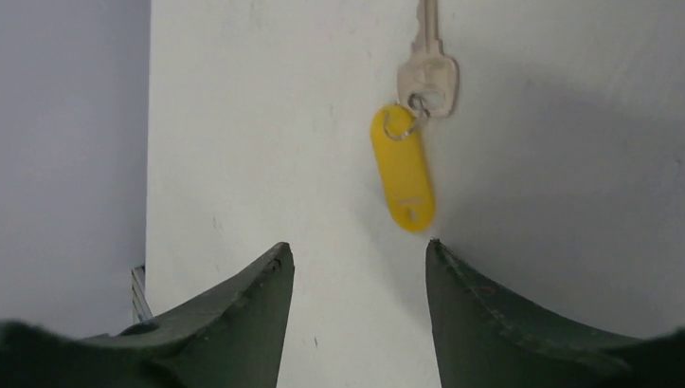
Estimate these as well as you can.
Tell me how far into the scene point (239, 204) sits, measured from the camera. 0.281 meters
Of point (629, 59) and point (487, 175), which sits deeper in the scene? point (487, 175)
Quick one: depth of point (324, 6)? 0.183 meters
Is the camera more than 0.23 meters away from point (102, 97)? yes
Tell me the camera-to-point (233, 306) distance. 0.086 meters
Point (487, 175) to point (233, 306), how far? 0.090 meters
